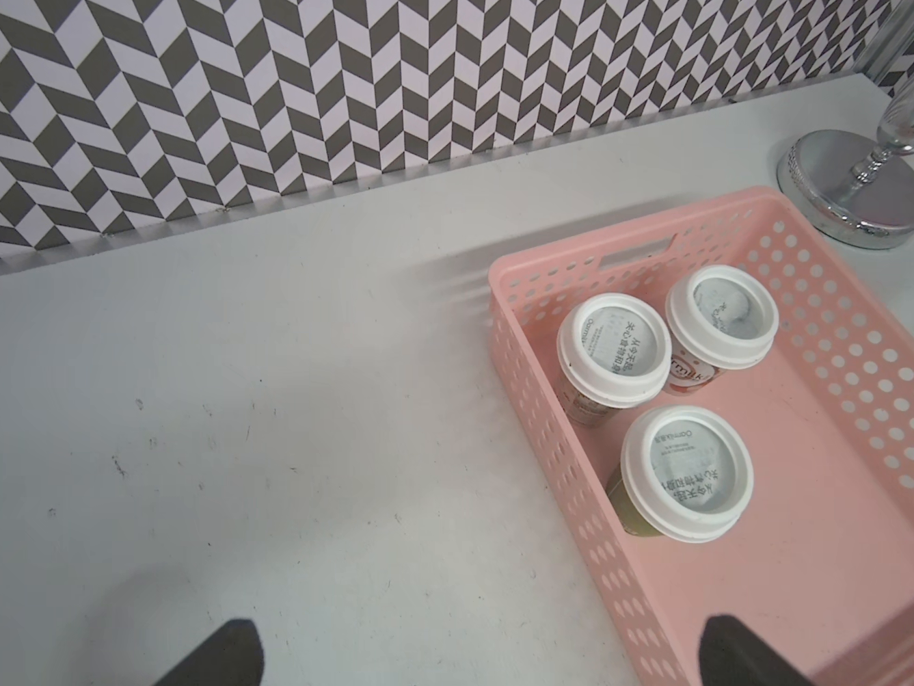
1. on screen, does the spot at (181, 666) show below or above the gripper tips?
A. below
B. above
A
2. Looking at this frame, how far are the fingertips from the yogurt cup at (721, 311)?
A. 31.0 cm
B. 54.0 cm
A
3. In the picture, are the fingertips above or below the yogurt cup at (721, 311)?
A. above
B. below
B
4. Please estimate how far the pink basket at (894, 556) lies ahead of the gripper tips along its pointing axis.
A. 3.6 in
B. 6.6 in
B
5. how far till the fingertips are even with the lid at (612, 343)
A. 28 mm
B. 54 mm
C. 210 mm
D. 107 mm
C
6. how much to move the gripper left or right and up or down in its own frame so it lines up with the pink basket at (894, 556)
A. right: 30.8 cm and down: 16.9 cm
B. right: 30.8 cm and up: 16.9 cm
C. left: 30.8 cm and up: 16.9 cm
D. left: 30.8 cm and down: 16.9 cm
A
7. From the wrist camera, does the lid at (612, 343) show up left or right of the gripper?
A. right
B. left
A
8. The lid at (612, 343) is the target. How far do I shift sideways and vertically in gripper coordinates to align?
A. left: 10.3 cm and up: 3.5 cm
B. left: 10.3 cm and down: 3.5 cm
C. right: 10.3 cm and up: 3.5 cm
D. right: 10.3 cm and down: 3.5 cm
D
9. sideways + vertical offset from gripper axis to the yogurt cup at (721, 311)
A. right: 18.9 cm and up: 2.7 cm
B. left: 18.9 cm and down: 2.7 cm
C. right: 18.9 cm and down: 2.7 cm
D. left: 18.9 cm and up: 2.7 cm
C
